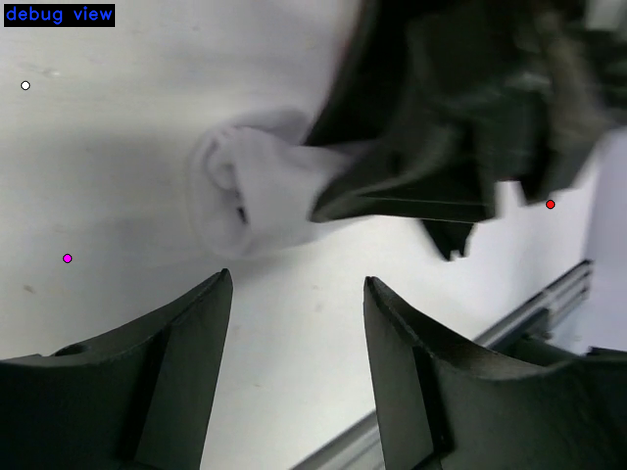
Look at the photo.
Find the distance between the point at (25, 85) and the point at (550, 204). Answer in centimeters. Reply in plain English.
Roughly 51 cm in a straight line.
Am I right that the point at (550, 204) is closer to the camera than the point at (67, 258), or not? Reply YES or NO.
NO
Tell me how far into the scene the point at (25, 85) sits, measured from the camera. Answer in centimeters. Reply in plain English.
Roughly 13 cm from the viewpoint.
